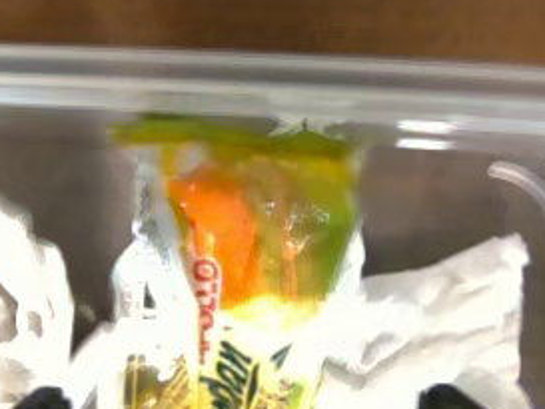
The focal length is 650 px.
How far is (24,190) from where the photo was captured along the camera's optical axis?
0.641 ft

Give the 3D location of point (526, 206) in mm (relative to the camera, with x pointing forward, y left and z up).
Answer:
(187, -72, -1)

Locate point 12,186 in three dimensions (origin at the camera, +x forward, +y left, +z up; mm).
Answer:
(195, 80, 5)

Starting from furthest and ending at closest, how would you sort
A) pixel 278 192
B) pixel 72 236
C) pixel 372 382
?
1. pixel 72 236
2. pixel 372 382
3. pixel 278 192

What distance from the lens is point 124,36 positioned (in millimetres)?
191

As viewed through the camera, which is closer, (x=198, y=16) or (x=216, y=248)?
(x=216, y=248)

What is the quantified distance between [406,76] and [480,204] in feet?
0.138

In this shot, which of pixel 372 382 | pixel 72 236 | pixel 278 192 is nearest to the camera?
pixel 278 192

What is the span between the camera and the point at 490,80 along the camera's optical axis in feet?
0.615

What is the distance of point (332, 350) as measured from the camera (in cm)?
16.9

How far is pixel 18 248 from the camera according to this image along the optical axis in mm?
172

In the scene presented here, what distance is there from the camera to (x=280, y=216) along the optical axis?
0.493ft

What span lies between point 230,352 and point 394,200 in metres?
0.064

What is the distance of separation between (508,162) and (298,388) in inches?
3.38

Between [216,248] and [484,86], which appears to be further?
[484,86]

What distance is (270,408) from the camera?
0.169 metres

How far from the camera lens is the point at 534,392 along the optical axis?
7.57 inches

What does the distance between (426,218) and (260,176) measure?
0.063 meters

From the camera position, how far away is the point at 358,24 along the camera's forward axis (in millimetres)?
188

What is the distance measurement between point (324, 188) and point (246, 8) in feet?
0.230

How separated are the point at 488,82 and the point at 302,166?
0.241 ft

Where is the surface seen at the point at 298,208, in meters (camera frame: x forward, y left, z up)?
(0.150, -0.006, -0.001)

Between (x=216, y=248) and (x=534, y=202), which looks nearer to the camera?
(x=216, y=248)
